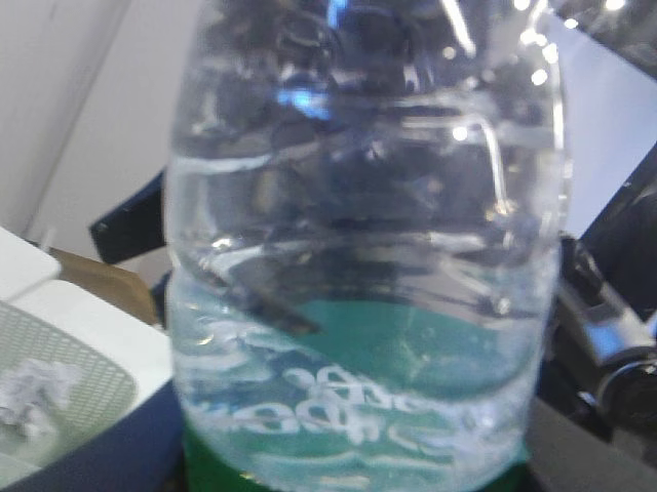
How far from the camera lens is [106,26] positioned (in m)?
1.528

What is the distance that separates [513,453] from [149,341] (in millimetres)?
746

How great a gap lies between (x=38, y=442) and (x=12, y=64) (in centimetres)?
115.5

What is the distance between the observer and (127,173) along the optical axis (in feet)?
5.967

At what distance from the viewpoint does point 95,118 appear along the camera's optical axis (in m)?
1.699

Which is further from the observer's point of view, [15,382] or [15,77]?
[15,77]

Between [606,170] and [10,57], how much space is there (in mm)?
2142

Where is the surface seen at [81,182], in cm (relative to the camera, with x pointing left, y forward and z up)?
(87.9, 180.8, 16.5)

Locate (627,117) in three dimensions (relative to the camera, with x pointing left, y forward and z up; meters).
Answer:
(-1.198, 2.043, 0.449)

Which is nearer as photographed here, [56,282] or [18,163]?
[56,282]

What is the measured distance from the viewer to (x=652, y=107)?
6.682ft

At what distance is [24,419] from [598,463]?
0.568 meters

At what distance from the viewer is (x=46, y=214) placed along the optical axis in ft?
6.053

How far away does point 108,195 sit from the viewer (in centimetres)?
184.7

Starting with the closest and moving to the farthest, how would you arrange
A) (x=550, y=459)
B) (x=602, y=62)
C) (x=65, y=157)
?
(x=550, y=459)
(x=65, y=157)
(x=602, y=62)

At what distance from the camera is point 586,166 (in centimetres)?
210.6

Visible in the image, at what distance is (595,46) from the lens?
189.9 cm
